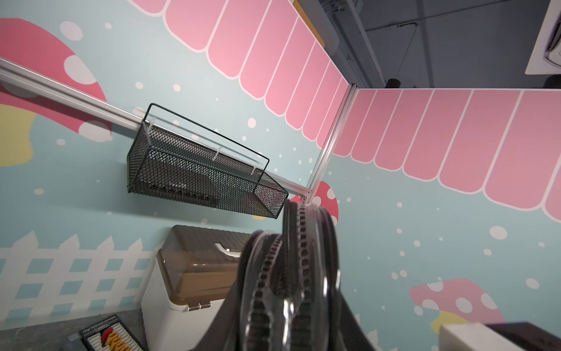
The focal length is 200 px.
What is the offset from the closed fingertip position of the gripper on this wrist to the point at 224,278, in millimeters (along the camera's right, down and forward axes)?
(-142, 194, 381)

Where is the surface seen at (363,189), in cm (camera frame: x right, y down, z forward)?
(31.3, 7.1, 76.6)

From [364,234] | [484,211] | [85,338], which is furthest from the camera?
[364,234]

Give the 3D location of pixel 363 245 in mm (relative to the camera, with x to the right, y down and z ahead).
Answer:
(289, 254, 707)

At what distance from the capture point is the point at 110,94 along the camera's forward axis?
1.329 ft

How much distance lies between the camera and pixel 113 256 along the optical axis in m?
0.479

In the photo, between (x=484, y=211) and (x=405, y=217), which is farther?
(x=405, y=217)

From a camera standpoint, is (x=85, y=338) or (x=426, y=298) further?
(x=426, y=298)

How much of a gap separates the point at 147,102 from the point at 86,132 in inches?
4.94

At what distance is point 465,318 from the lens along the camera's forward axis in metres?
0.499

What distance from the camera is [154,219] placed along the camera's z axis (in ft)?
1.703

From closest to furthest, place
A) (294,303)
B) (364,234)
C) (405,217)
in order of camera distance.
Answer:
(294,303)
(405,217)
(364,234)

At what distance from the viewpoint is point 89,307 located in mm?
471

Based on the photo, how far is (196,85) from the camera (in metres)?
0.508

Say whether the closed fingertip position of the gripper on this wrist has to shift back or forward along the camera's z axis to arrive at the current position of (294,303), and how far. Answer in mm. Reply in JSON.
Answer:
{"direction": "back", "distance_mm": 32}

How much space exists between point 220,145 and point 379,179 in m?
0.579

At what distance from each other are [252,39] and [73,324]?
76.8 cm

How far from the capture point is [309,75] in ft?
2.506

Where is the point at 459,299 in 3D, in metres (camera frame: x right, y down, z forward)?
(0.464, 0.319, 0.516)

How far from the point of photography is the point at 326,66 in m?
0.807

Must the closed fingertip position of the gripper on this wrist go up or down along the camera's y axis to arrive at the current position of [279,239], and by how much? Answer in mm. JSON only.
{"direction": "up", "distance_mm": 24}

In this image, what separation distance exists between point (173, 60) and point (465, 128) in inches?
33.45

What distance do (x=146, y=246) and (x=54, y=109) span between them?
0.340 meters

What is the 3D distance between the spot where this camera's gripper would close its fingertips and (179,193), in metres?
0.343

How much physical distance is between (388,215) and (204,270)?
59.9cm

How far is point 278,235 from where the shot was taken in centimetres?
8.3
